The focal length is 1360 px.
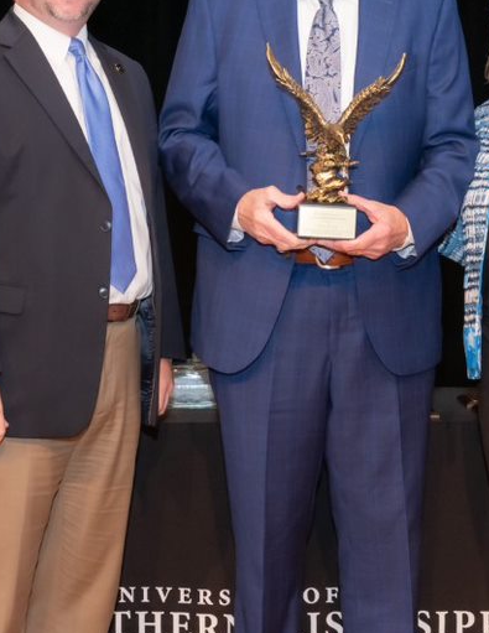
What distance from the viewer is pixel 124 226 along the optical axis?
261cm

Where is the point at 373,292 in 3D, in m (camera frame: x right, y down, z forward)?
(0.25, -0.04, 2.60)

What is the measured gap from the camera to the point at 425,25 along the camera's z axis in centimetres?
267

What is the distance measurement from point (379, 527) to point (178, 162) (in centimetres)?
81

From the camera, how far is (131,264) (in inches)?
103

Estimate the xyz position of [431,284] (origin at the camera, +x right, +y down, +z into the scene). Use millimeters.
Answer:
(375, -65, 2720)

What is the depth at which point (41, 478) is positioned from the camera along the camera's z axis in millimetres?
2528

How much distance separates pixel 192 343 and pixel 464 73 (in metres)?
0.77

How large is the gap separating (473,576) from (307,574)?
361mm

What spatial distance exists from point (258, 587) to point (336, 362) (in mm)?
476

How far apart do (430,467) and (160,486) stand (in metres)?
0.58

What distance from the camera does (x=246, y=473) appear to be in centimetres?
265

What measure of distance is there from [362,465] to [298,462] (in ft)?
0.41

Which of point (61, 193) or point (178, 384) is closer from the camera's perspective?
point (61, 193)

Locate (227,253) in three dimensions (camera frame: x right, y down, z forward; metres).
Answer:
(-0.03, -0.12, 2.64)

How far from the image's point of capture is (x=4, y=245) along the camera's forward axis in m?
2.49

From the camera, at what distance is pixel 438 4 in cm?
269

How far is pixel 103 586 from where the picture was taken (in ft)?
8.87

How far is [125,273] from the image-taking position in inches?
102

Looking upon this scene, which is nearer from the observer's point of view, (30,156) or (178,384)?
(30,156)
